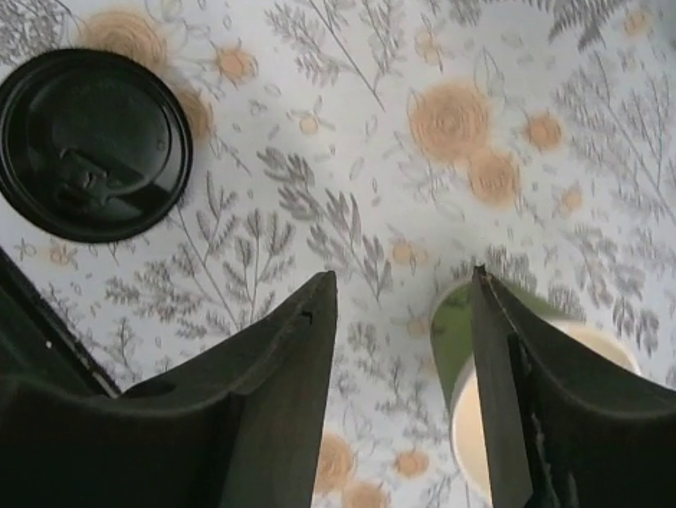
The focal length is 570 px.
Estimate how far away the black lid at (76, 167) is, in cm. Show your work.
Physical size ≈ 9.1 cm
Edges: (45, 229), (130, 61)
Apparent size = √((130 - 45)² + (229 - 61)²) = 188 px
Distance from the camera = focal length · physical size / apparent size = 570 · 9.1 / 188 = 27.6 cm
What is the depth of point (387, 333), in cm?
33.5
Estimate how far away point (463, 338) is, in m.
0.258
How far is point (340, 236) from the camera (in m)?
0.318
